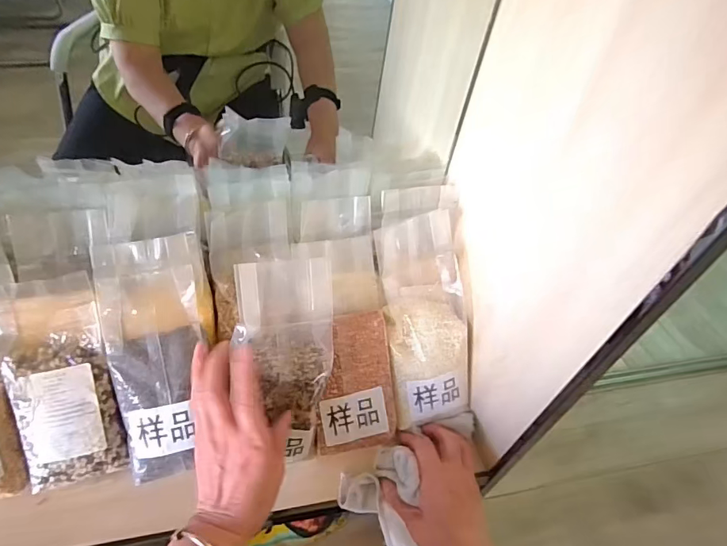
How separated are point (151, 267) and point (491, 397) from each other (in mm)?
380

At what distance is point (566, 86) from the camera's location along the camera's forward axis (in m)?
0.352

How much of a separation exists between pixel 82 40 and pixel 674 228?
1.243m

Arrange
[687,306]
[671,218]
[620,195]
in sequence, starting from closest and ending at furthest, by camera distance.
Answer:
[671,218] < [620,195] < [687,306]

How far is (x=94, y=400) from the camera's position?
41.9 cm

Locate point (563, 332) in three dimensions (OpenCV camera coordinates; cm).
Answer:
(16.2, 4.9, 38.5)

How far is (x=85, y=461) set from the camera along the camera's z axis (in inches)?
16.82

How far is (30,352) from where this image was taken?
0.419 metres

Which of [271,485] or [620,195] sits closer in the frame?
[620,195]

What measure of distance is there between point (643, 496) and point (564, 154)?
1.066m

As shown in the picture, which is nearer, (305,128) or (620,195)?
(620,195)

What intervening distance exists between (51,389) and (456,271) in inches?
16.61

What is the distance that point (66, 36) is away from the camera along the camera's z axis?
3.260 feet

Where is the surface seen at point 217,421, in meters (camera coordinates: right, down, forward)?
(-0.126, 0.127, 0.378)

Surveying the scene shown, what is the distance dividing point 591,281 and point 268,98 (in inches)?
35.83

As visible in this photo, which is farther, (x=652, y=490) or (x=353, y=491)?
(x=652, y=490)

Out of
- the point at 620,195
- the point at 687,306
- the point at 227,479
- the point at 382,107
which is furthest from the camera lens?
the point at 687,306

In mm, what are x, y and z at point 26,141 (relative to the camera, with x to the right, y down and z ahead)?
(-1246, -485, 1572)

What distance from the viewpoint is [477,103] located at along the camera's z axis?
473mm

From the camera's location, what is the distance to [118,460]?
443 millimetres

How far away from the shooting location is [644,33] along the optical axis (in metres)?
0.287

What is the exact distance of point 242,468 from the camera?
0.370 meters

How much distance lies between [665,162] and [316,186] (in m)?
0.325
